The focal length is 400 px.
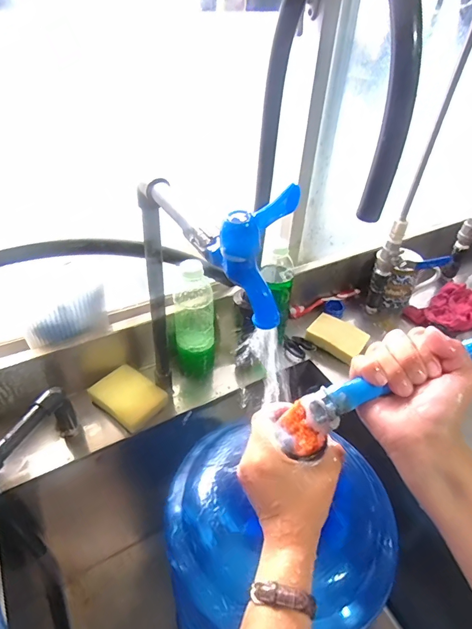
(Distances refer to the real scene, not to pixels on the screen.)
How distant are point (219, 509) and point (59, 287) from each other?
0.512 metres

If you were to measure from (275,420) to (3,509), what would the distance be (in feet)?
1.260

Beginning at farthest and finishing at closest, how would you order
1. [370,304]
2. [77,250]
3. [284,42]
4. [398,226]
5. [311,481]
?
[370,304] → [398,226] → [77,250] → [284,42] → [311,481]

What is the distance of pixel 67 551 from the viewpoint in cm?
88.2

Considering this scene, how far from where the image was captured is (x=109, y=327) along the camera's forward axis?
26.91 inches

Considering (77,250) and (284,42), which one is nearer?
(284,42)

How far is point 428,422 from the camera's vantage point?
309 millimetres

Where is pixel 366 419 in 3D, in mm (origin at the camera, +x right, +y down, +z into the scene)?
(111, 90, 342)

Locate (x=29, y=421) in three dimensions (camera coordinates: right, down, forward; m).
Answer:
(-0.259, 0.135, 0.503)

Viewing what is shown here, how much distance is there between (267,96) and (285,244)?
15.58 inches

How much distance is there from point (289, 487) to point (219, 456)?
0.135m

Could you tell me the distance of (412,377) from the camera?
328mm

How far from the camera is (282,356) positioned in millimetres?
736

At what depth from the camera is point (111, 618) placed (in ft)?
2.313

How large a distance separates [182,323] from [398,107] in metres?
0.425

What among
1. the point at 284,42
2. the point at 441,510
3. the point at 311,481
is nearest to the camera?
the point at 441,510

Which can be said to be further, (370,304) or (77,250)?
(370,304)

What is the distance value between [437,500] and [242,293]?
385 millimetres

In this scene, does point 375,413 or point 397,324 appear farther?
point 397,324

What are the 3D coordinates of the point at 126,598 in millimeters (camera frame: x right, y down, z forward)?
(-200, 520, 733)

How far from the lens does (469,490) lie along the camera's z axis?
0.990 feet

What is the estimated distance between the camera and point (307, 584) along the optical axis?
323mm

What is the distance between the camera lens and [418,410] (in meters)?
0.314
